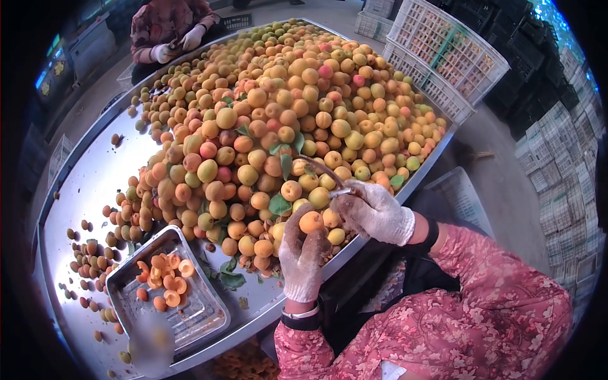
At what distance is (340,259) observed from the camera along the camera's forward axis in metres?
0.369

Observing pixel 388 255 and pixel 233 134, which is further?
pixel 388 255

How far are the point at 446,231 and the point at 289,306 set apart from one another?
270 mm

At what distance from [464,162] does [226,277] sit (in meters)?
1.535

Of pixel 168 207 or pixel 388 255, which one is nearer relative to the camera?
pixel 168 207

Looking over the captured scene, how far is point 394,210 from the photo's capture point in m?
0.234

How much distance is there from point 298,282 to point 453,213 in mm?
1017

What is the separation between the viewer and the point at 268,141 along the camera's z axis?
0.387 m

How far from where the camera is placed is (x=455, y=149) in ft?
3.802

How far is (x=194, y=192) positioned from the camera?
368 mm

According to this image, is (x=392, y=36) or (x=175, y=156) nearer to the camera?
(x=175, y=156)

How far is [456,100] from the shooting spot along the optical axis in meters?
0.599

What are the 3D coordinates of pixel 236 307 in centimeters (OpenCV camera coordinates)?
(-17.3, 27.4, 34.0)

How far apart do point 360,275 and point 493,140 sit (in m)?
2.198

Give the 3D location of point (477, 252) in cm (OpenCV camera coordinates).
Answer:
(26.5, 11.2, 22.0)

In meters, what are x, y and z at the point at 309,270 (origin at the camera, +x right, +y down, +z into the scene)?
(-0.007, 0.117, 0.246)

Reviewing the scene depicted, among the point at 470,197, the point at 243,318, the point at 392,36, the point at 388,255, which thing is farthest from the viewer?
the point at 470,197

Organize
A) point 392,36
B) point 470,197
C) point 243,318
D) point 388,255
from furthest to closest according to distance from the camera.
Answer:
point 470,197 > point 392,36 > point 388,255 > point 243,318

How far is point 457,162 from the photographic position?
3.580ft

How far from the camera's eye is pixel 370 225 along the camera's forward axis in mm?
229

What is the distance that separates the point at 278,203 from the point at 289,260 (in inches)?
5.87

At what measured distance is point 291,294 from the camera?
254 mm

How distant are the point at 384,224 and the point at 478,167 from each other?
5.061ft
